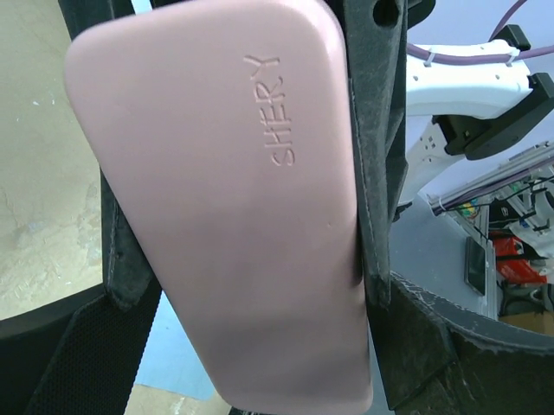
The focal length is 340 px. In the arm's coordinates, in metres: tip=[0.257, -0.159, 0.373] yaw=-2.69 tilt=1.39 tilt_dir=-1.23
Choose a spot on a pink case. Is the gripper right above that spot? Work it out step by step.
Pink case: pixel (210, 103)
Going straight down, the gripper lands at: (262, 267)
Offset right in the picture ≈ -0.052 m
Offset up in the picture ≈ 0.007 m
Picture right, in the arm's axes = (cos(yaw), sin(yaw)) = (cos(-2.69), sin(-2.69)) = (-0.900, -0.436)
Picture up, in the arm's axes = (-sin(yaw), cos(yaw)) = (0.436, -0.900)
Move = offset right × picture right + offset up × picture up = -0.052 × (-0.900, -0.436) + 0.007 × (0.436, -0.900) = (0.050, 0.016) m
New position = tip + move = (0.257, -0.159) + (0.050, 0.016) = (0.307, -0.143) m
Length of the move = √(0.050² + 0.016²) = 0.052 m
Lined up (within 0.02 m)? 0.052 ≥ 0.02, so no
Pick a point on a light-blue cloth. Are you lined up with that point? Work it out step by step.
Light-blue cloth: pixel (171, 367)
Going straight down, the gripper lands at: (262, 267)
Offset right in the picture ≈ 0.063 m (measured in the arm's xy plane; from this camera angle, the point appears left of the landing spot)
Offset up in the picture ≈ -0.010 m
Picture right, in the arm's axes = (cos(yaw), sin(yaw)) = (cos(-2.69), sin(-2.69)) = (-0.900, -0.436)
Picture up, in the arm's axes = (-sin(yaw), cos(yaw)) = (0.436, -0.900)
Move = offset right × picture right + offset up × picture up = 0.063 × (-0.900, -0.436) + (-0.010) × (0.436, -0.900) = (-0.061, -0.018) m
New position = tip + move = (0.257, -0.159) + (-0.061, -0.018) = (0.196, -0.177) m
Length of the move = √((-0.061)² + (-0.018)²) = 0.064 m
Lined up (within 0.02 m)? 0.064 ≥ 0.02, so no
